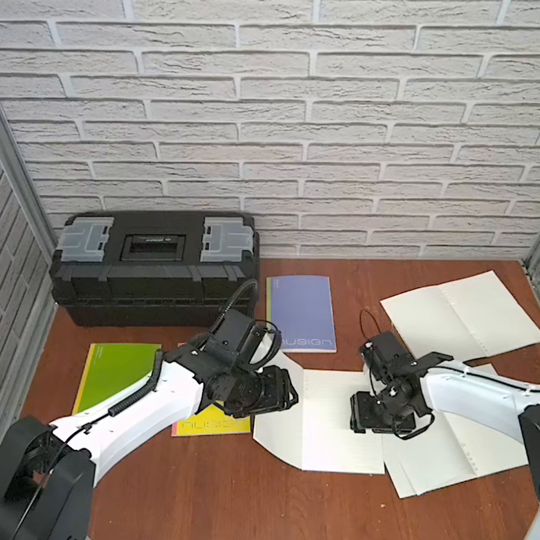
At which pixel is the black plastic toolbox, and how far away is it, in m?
(116, 268), 0.972 m
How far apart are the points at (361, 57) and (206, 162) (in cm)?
36.9
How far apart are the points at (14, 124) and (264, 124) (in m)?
0.502
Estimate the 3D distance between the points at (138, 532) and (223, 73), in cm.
81.9
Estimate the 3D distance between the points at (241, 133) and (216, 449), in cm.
62.4
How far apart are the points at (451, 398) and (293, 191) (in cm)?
64.7
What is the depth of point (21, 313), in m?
1.124
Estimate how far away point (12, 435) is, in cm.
46.3
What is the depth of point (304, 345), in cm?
106.7
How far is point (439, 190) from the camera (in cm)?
112.3
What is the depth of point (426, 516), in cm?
85.7
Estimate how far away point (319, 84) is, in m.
0.936
